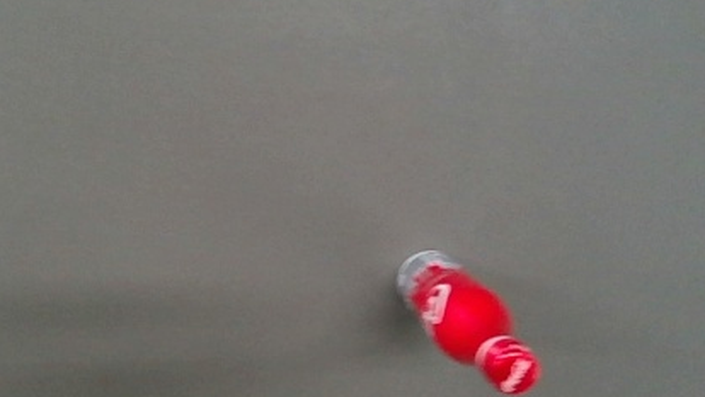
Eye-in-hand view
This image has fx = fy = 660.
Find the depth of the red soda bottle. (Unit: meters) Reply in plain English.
The photo places the red soda bottle at a depth of 0.400 metres.
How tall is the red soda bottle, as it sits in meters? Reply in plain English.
The red soda bottle rises 0.187 metres from the work surface.
